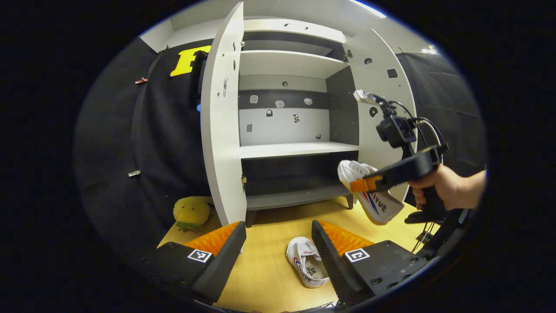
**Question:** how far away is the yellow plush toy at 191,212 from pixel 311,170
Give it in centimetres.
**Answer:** 64.6 cm

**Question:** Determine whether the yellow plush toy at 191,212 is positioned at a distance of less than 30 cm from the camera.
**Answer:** No

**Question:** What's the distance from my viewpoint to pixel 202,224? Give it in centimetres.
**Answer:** 44.7 cm

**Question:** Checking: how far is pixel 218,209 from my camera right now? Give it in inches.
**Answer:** 7.4 in

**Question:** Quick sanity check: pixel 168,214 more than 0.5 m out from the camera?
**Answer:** Yes

